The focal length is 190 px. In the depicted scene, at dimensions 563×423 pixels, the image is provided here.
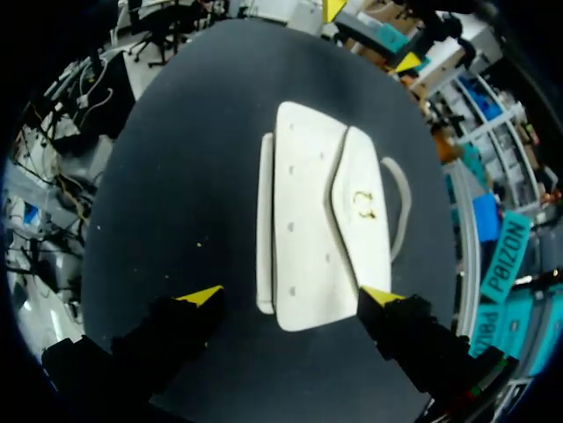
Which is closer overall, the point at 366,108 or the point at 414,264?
the point at 414,264

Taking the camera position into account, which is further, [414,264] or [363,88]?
[363,88]

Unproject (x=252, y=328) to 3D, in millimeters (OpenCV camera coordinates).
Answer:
(-38, 107, 159)

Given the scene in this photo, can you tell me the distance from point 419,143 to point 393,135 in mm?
122

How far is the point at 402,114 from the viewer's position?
1.235 ft

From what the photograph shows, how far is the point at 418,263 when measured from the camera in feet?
0.855

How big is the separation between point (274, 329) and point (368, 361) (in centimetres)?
15.6

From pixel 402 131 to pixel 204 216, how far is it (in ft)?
1.423

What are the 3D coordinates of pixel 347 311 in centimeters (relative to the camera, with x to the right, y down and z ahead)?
(4.9, 7.8, 14.0)

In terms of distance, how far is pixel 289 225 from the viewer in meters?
0.134

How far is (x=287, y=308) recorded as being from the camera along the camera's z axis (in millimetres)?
121

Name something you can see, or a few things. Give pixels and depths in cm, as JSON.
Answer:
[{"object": "white bag", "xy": [325, 217], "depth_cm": 14.9}, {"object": "clasp", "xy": [364, 204], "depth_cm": 16.7}]

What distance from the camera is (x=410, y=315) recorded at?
0.060 m

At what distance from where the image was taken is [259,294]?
0.170m

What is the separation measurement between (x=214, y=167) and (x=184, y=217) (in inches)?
2.40

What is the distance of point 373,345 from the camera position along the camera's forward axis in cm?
19.9

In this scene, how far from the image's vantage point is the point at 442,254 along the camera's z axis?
300 millimetres

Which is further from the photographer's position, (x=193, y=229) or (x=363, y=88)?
(x=363, y=88)
